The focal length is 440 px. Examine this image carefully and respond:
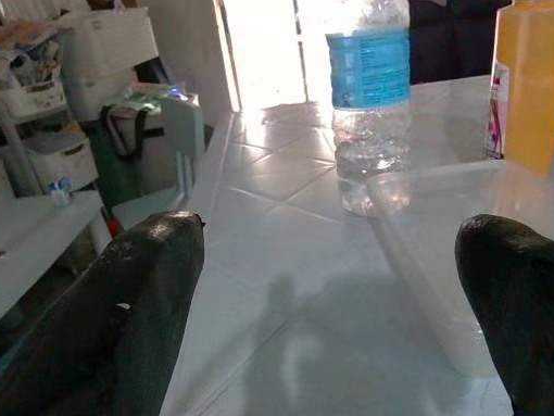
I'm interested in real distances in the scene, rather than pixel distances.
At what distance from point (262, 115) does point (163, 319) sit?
2.228ft

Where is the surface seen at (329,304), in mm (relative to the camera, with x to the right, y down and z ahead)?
(32, 59, 267)

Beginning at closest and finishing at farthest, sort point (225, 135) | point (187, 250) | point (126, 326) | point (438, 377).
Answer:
point (126, 326) → point (187, 250) → point (438, 377) → point (225, 135)

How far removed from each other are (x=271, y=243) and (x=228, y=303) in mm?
76

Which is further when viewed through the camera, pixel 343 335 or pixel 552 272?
pixel 343 335

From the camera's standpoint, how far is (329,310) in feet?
0.86

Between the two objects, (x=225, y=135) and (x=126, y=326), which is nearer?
(x=126, y=326)

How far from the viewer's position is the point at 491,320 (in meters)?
0.08

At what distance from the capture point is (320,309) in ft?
0.87

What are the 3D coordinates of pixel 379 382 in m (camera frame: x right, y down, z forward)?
(0.050, 0.084, 0.210)

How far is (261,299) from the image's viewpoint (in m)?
0.28

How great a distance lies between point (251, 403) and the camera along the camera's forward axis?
0.690ft

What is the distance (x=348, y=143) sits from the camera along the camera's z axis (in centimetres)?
35.0

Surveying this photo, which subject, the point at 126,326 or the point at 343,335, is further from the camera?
the point at 343,335

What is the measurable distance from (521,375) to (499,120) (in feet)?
1.04

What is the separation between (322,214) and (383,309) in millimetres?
139

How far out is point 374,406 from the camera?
19.9 centimetres

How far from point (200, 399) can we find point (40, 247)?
36.47 inches

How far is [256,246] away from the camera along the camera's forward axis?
34.6 cm

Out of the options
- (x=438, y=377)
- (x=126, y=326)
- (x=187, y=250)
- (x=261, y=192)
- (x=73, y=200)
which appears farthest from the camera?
(x=73, y=200)

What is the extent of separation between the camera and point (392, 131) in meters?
0.34

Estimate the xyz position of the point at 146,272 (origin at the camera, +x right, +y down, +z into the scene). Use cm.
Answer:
(-2.1, 1.0, 7.1)

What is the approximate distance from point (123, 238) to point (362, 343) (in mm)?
184
